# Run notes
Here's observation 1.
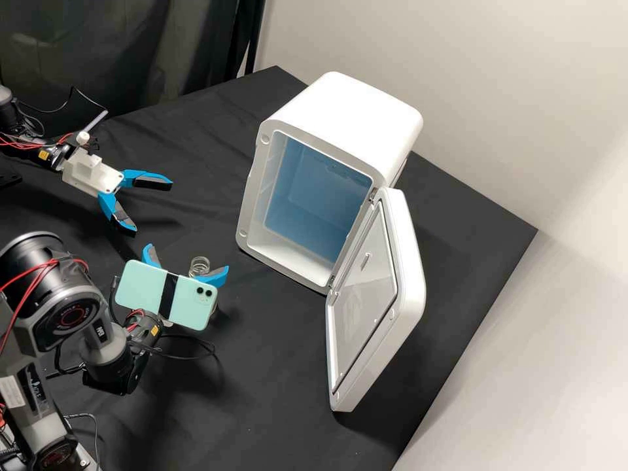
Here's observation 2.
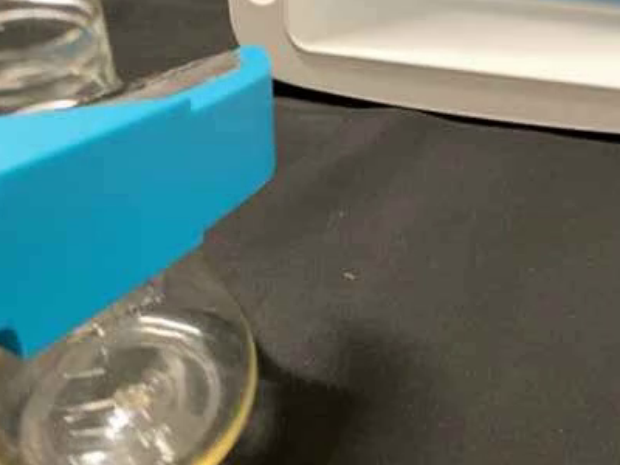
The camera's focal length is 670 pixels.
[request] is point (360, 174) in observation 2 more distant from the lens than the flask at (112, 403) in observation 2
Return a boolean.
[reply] true
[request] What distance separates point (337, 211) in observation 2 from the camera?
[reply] The photo places point (337, 211) in observation 2 at a depth of 11.6 inches.
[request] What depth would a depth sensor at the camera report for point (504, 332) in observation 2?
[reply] Point (504, 332) in observation 2 appears at a camera distance of 9.8 inches.
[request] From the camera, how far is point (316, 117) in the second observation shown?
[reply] Point (316, 117) in the second observation shown sits 13.5 inches from the camera.
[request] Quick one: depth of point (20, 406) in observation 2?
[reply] The z-distance from the camera to point (20, 406) in observation 2 is 7.9 inches.
